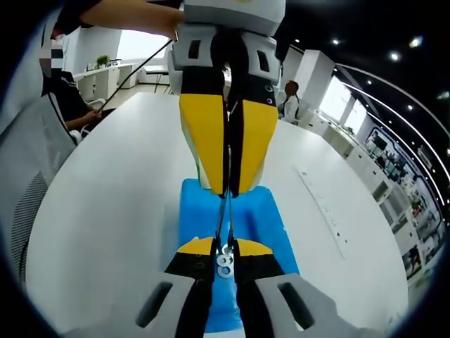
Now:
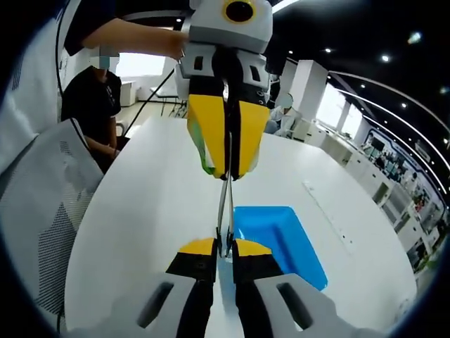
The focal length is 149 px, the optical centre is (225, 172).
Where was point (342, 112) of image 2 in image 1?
[346, 106]
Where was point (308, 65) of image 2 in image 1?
[314, 55]
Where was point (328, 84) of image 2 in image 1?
[333, 77]
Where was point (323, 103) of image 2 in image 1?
[328, 94]
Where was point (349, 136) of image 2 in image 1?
[352, 131]
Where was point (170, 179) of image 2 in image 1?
[138, 151]
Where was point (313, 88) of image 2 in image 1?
[319, 79]
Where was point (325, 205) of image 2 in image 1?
[320, 195]
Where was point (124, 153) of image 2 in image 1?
[103, 127]
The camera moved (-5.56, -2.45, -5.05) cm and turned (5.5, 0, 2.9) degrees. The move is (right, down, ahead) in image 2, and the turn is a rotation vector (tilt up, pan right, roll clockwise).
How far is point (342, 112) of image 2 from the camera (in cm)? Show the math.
Match in image 1: (346, 106)
Lens distortion: too large to triangulate
Estimated depth ≈ 398.3 cm
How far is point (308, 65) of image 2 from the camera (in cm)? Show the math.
Match in image 1: (314, 55)
Lens distortion: too large to triangulate
Estimated depth ≈ 283.9 cm
